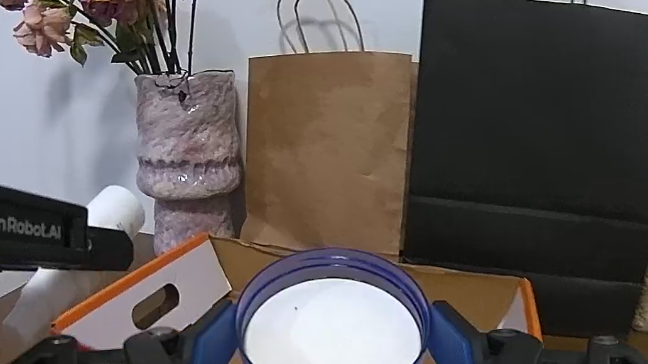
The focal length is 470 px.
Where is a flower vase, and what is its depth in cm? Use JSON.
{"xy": [187, 118], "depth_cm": 49.9}
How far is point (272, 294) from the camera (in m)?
0.156
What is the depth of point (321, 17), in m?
0.541
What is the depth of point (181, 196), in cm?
51.8
